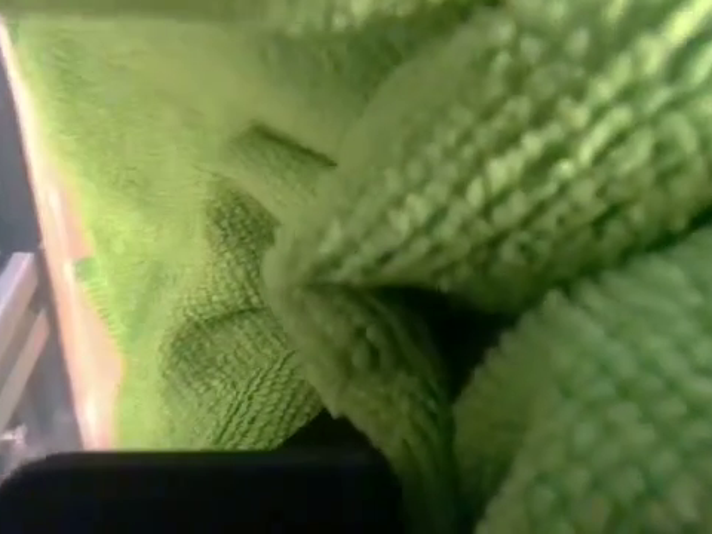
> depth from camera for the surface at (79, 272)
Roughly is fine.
~15cm.
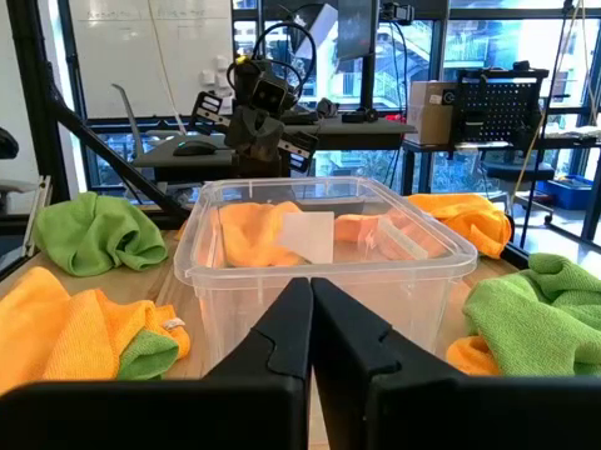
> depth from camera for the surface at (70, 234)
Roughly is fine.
~59cm.
